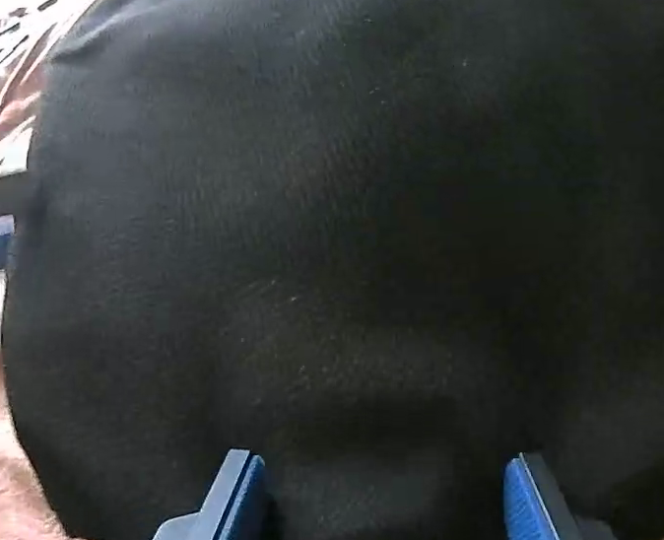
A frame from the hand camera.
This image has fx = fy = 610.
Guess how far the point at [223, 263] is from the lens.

It's 12.9cm away.

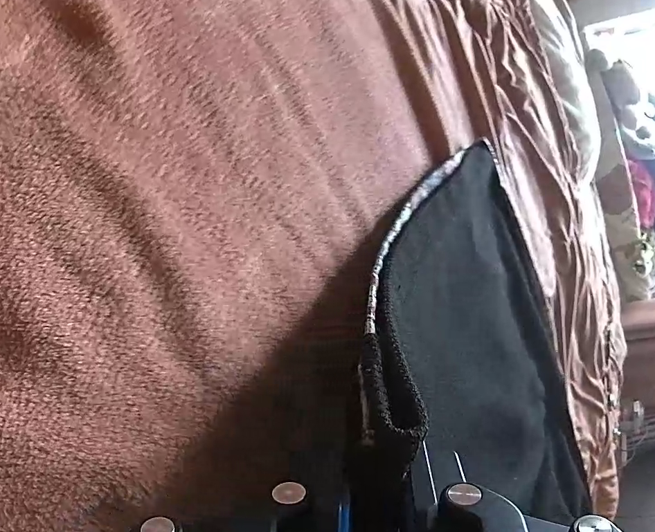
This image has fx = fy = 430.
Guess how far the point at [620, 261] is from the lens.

It's 154.6cm away.

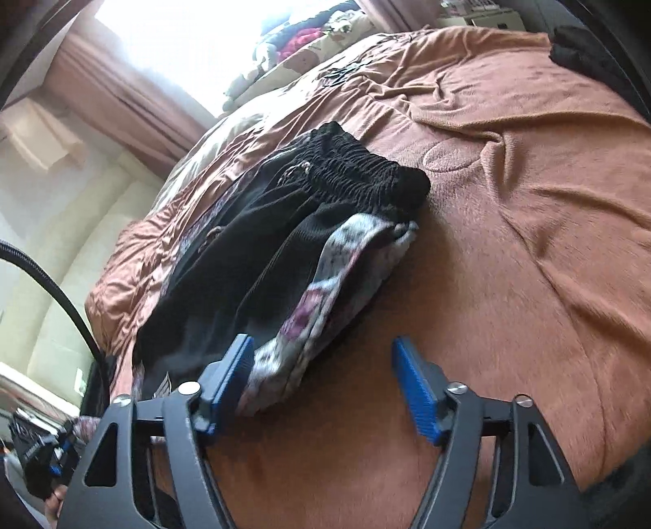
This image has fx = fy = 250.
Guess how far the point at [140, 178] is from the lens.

It's 146.6cm away.

